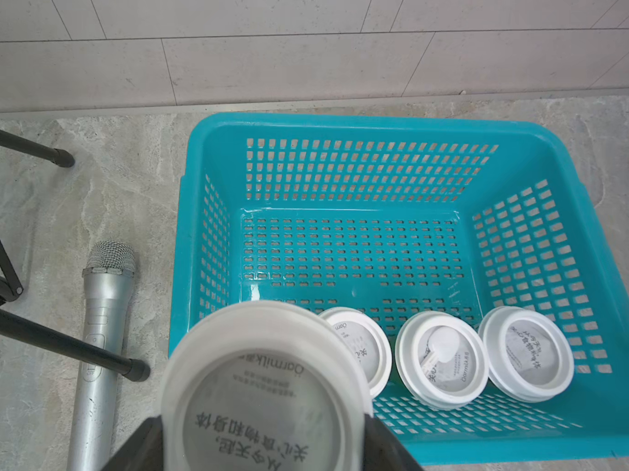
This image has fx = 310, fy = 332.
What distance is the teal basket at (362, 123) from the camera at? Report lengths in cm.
29.2 cm
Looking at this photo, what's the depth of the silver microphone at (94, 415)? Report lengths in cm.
22.7 cm
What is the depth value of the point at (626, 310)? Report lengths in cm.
27.4 cm
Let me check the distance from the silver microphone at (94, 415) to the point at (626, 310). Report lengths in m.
0.430 m
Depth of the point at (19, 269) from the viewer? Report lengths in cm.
27.7 cm
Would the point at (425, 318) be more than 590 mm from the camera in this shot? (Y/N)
N
